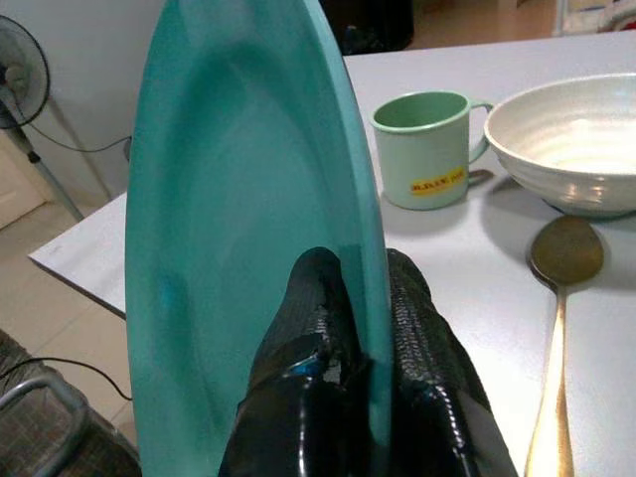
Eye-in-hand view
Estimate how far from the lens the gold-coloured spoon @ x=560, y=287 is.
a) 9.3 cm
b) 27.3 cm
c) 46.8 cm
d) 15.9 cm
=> b
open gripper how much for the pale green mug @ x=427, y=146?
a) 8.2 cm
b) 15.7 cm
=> a
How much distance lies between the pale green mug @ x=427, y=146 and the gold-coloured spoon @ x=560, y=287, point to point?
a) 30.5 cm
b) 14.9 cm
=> b
